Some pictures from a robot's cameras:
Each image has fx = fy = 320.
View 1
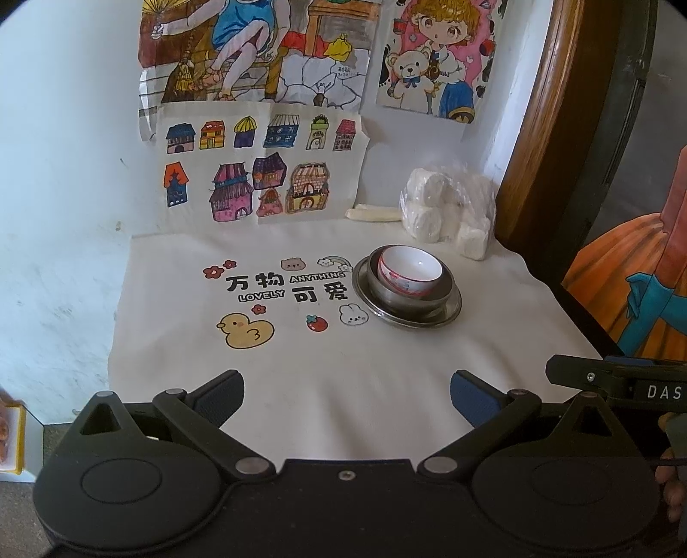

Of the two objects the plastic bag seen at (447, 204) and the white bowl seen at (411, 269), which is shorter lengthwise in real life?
the white bowl
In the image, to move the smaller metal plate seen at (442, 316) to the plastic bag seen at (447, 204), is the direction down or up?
up
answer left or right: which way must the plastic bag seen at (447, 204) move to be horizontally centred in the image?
left
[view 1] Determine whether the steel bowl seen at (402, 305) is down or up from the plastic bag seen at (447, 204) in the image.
down
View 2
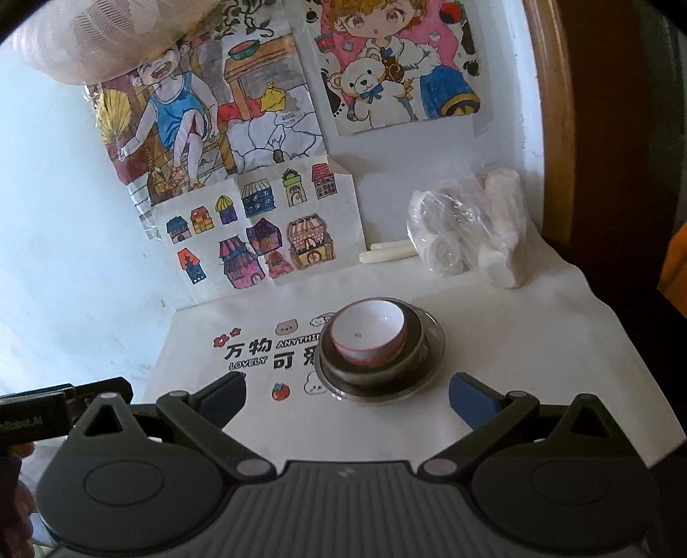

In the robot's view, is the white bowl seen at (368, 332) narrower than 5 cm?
no
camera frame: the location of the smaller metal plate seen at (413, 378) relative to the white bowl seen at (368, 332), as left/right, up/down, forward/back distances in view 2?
right by 4.9 cm / down by 5.0 cm / back by 2.8 cm
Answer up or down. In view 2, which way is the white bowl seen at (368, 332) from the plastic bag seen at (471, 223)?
down
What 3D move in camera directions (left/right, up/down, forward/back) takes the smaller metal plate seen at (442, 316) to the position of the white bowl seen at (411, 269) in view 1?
left by 4.3 cm / up by 6.5 cm / forward by 0.5 cm
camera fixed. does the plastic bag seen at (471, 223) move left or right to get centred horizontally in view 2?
left
